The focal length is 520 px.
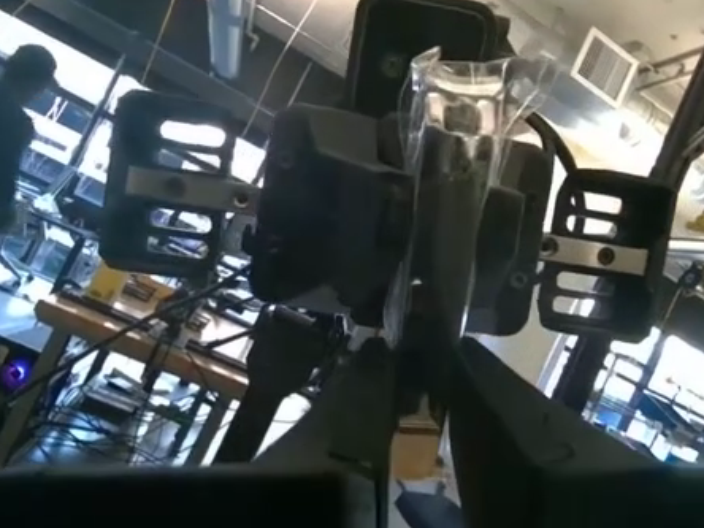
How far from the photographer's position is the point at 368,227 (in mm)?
107

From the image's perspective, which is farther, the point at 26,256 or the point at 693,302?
the point at 693,302

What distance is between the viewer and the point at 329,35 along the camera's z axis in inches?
162.38

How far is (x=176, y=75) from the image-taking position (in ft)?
14.144

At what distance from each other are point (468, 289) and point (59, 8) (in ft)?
16.812

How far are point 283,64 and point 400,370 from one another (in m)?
4.812

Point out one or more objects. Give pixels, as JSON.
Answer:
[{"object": "clear plastic packet", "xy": [457, 126]}]

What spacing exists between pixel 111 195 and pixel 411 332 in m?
0.114

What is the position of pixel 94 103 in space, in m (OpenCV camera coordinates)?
(-2.052, -1.279, 4.207)

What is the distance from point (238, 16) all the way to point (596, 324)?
3.247 m

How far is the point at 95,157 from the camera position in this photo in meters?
4.182

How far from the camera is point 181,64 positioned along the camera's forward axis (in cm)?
431.8

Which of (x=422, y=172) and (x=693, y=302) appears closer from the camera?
(x=422, y=172)

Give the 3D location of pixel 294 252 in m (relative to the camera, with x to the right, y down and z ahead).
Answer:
(-0.016, -0.003, 0.148)

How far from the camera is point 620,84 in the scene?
2.643 m

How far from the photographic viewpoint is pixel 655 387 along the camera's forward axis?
461.2 centimetres

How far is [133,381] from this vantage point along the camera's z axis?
9.465 ft

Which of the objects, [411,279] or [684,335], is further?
[684,335]
